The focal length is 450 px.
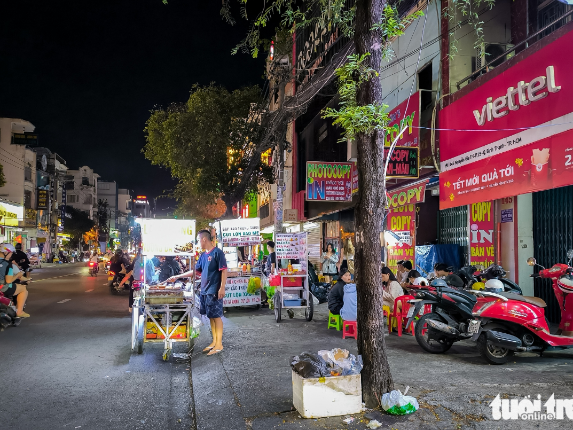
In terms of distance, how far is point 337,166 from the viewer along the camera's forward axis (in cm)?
1606

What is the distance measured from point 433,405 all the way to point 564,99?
5709 millimetres

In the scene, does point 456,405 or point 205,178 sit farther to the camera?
point 205,178

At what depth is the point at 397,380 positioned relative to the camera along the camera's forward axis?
550cm

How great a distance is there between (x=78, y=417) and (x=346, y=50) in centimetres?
968

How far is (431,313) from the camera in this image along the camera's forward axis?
7014mm

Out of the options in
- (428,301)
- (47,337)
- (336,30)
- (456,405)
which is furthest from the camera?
(336,30)

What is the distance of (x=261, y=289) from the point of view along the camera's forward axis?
13.0 meters

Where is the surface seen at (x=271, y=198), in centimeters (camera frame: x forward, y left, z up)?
(3317, 111, 118)

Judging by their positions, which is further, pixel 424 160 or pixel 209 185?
pixel 209 185

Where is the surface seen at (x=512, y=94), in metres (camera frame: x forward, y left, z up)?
(8.78, -4.39, 2.34)

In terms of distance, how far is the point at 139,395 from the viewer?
5420mm

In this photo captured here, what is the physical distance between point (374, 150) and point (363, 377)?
240 centimetres

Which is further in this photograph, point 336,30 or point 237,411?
point 336,30

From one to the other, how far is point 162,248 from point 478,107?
7.36 m

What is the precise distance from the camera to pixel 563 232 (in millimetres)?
9144

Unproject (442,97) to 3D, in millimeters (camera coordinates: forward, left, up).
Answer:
(11480, -3976, 2987)

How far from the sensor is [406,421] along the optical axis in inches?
169

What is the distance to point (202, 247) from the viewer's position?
7613 millimetres

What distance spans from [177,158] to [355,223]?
20045 millimetres

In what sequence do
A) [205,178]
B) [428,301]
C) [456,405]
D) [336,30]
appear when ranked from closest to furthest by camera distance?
[456,405]
[428,301]
[336,30]
[205,178]

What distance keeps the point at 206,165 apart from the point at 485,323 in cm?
1753

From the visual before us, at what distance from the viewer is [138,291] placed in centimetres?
879
